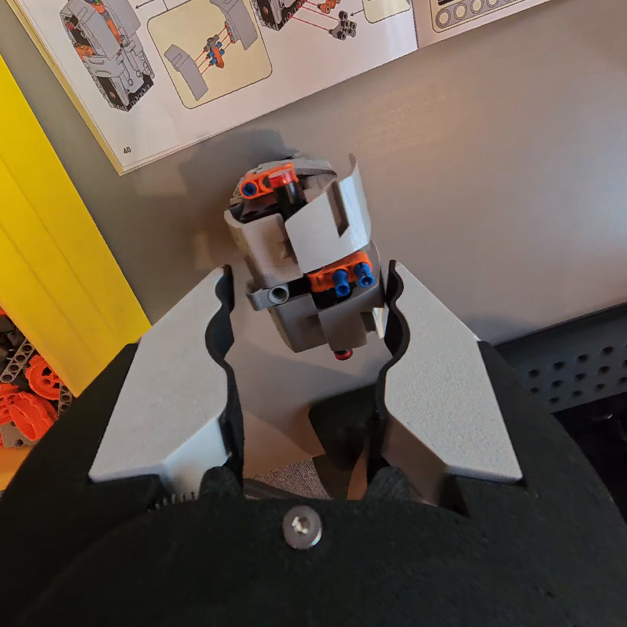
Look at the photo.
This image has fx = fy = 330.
Seen from the camera, pixel (294, 297) lies further off than pixel (518, 506) by about 6 cm.
Pixel (131, 410) lies at roughly 7 cm from the camera.
Seen from the camera, the grey brick assembly at (304, 255) lies at a depth of 11 cm.
